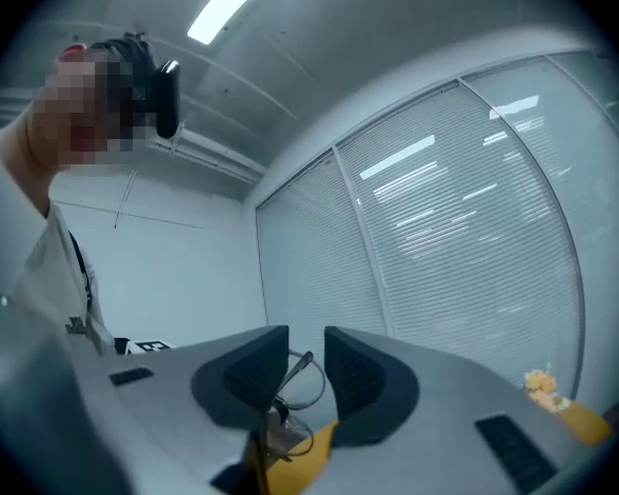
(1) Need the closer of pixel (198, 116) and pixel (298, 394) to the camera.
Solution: pixel (298, 394)
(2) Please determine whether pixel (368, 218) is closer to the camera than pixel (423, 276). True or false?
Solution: false
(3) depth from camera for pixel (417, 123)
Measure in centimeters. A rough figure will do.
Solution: ~73 centimetres
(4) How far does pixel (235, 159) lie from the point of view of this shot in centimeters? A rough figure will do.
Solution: ~141 centimetres
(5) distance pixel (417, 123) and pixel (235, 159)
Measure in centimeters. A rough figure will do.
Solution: ~158 centimetres
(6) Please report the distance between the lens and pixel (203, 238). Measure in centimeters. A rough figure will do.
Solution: ~143 centimetres
